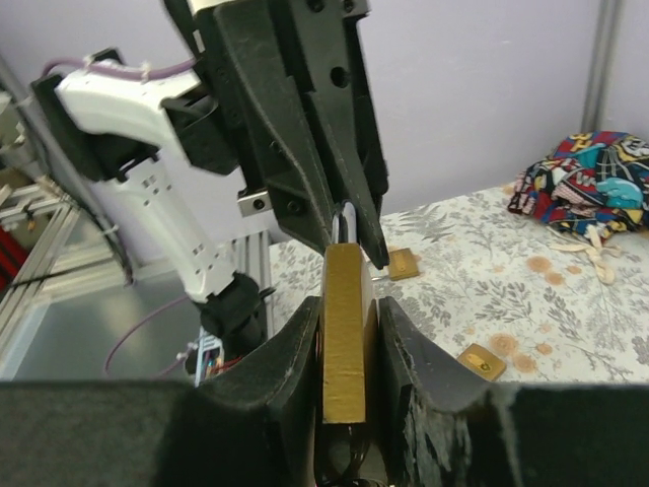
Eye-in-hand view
Operator: Pixel (338, 302) — depth (m)?
Robot: 0.104
Operator: Can you tell how far pixel (428, 333) is from the camera (m)?
Robot: 0.661
Operator: i need the depth for pixel (121, 96)
(in m)
Robot: 0.387
Operator: From the camera's point of view, how much farther is pixel (431, 214) than pixel (240, 386) (m)?
Robot: 0.808
Operator: i need the depth for pixel (601, 223)
(in m)
Robot: 0.712
Operator: What's the range from the camera to pixel (15, 152) (m)?
Robot: 0.768
Operator: how far pixel (431, 214) from pixel (15, 152)
(in m)
Robot: 0.749
